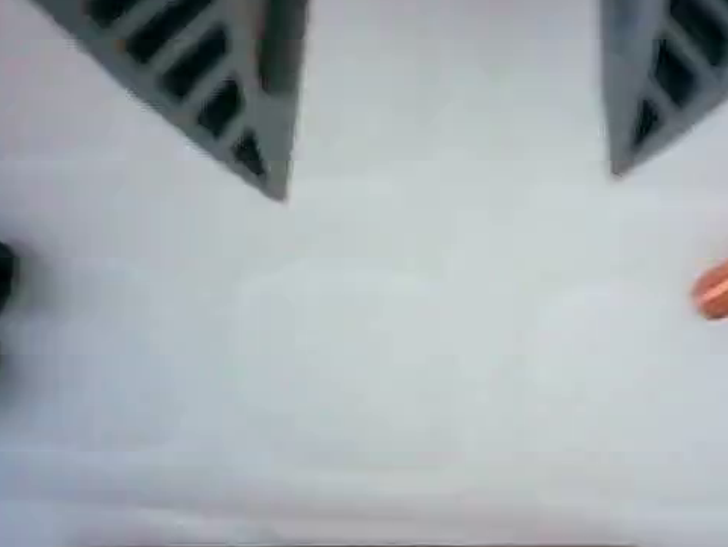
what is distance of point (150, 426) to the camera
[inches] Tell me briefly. Measured from the camera, point (150, 426) is 9.7 inches away.
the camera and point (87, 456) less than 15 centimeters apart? Nope
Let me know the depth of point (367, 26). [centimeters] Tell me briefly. Relative to the camera, point (367, 26) sits at a depth of 22.4 centimeters.
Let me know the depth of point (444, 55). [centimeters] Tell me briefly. The depth of point (444, 55) is 22.2 centimeters.
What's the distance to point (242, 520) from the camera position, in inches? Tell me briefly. The z-distance from the camera to point (242, 520) is 9.6 inches.
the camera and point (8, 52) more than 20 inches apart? Nope
